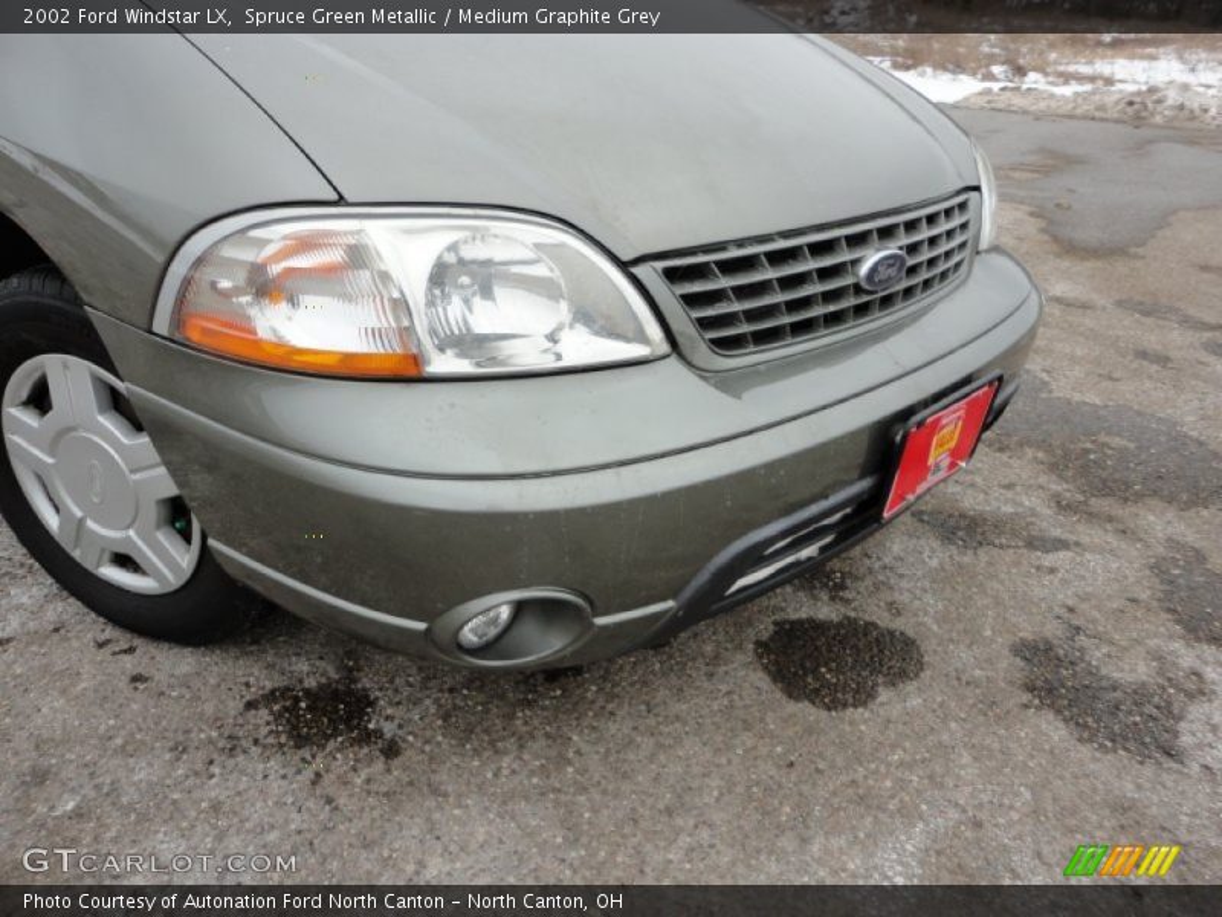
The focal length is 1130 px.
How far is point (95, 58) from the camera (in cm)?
137.5
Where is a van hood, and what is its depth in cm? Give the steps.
Pixel: (608, 132)
Endpoints: (193, 40), (969, 156)
Apparent size = √((969 - 193)² + (156 - 40)²) = 785 px
Real size ≈ 102.7 cm
Depth = focal length × real size / apparent size = 1130 × 102.7 / 785 = 147.8 cm
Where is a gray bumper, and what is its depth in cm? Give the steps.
Pixel: (536, 468)
Endpoints: (193, 506), (1018, 369)
Apparent size = √((1018 - 193)² + (506 - 369)²) = 836 px
Real size ≈ 99.7 cm
Depth = focal length × real size / apparent size = 1130 × 99.7 / 836 = 134.8 cm
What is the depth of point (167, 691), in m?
1.722
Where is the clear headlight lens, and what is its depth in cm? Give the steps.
Pixel: (411, 300)
Endpoints: (182, 291), (645, 304)
Apparent size = √((645 - 182)² + (304 - 291)²) = 463 px
Real size ≈ 53.4 cm
Depth = focal length × real size / apparent size = 1130 × 53.4 / 463 = 130.3 cm
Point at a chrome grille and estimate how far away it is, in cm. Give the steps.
Pixel: (816, 275)
Endpoints: (685, 306), (969, 239)
Apparent size = √((969 - 685)² + (306 - 239)²) = 292 px
Real size ≈ 39.1 cm
Depth = focal length × real size / apparent size = 1130 × 39.1 / 292 = 151.3 cm
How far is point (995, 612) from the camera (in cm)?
200.8
